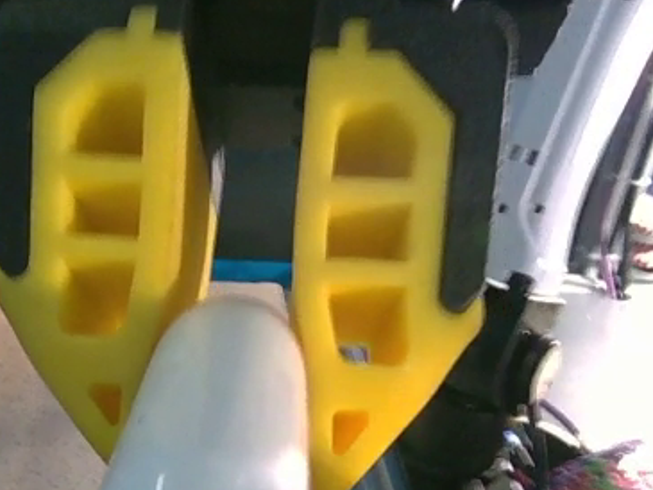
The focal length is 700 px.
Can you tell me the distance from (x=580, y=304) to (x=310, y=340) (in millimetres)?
670

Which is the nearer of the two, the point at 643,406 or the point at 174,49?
the point at 174,49

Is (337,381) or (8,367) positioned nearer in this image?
(337,381)

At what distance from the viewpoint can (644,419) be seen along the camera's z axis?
0.551 metres

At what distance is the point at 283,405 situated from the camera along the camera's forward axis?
2.95 inches

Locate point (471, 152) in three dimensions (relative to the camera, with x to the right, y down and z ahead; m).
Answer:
(0.019, -0.012, 0.095)

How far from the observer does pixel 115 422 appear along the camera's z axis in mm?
93

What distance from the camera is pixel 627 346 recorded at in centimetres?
65.0

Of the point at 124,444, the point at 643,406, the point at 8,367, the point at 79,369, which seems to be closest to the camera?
the point at 124,444

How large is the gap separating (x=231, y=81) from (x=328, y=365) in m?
0.065

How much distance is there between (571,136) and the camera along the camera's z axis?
0.375 meters

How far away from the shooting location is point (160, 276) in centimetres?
9.2

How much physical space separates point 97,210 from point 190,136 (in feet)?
0.055

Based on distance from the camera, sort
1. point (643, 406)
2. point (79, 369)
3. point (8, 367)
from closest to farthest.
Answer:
1. point (79, 369)
2. point (8, 367)
3. point (643, 406)

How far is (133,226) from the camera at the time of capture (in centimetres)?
9.9

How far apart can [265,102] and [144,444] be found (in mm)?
88

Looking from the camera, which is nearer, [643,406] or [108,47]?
[108,47]

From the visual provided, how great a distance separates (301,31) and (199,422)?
3.07 inches

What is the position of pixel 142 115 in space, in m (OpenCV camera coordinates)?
(-0.026, -0.018, 0.097)

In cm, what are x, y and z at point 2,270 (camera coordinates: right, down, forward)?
(-4.4, 0.3, 9.1)

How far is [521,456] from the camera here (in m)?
0.459

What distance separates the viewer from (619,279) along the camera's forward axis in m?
0.740

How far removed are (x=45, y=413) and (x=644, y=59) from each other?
42.4cm
